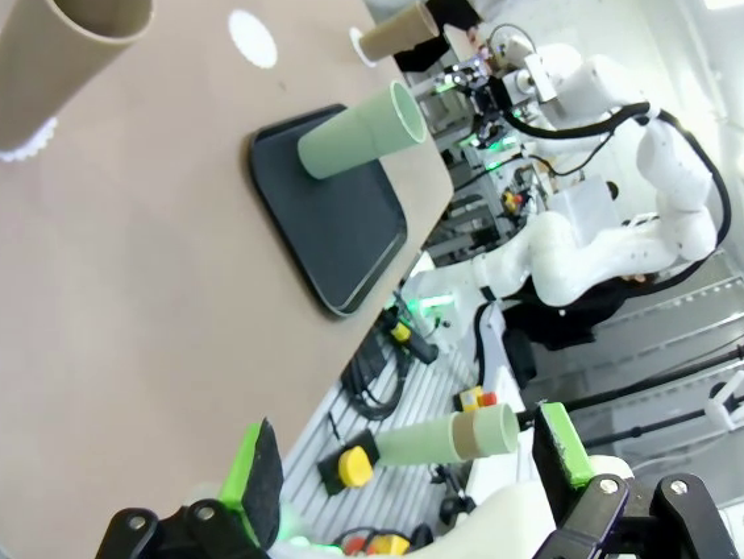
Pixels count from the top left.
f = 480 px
Query: In a Ken Burns effect going from the tan cup at pixel (83, 7) to the mint cup at pixel (382, 125), does the view drift right or left?
Result: right
Query: Looking from the bottom of the picture upward, is the tan cup at pixel (83, 7) seen earlier than the mint cup at pixel (382, 125)?
Result: no
Query: Treated as a south-up map, would the tan cup at pixel (83, 7) lie to the north of the mint cup at pixel (382, 125)?
Result: no
Query: To wedge a folded napkin into the gap between the tan cup at pixel (83, 7) and the mint cup at pixel (382, 125), which side of the tan cup at pixel (83, 7) should it go against, from the camera's view: right or left?
Result: right
